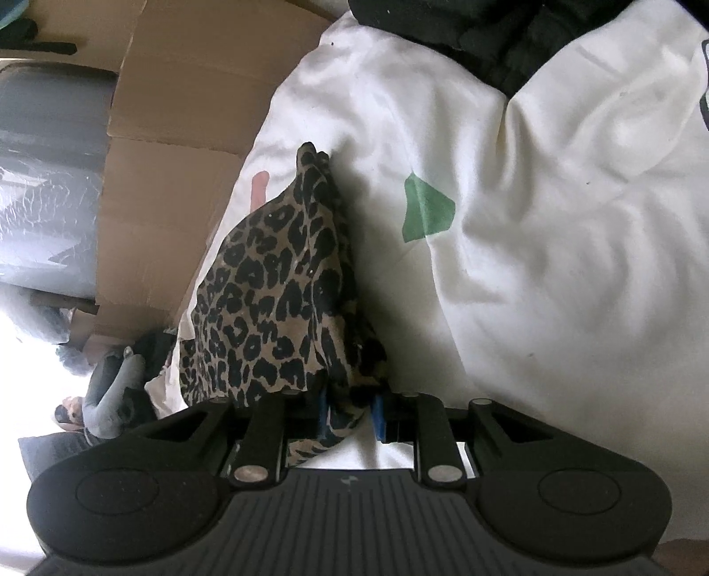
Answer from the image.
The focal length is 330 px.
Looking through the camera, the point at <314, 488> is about 0.05 metres away.
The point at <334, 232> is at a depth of 0.15 metres.
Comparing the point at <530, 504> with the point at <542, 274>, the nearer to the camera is the point at <530, 504>.
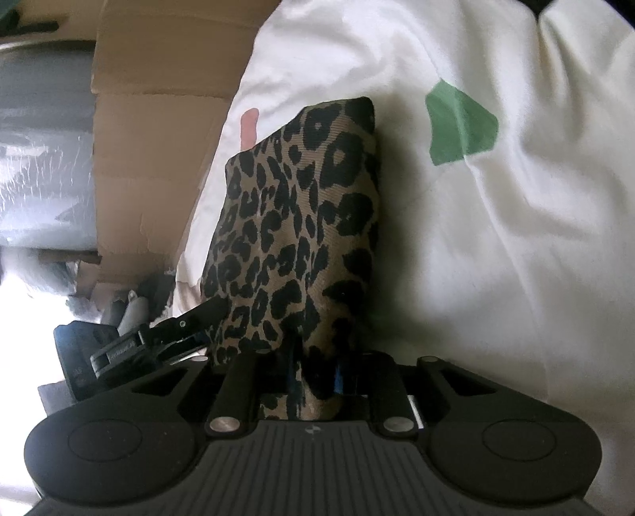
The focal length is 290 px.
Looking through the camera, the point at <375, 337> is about 0.14 metres away.
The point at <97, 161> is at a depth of 0.38 metres.
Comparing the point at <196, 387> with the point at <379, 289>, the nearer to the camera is the point at <196, 387>.
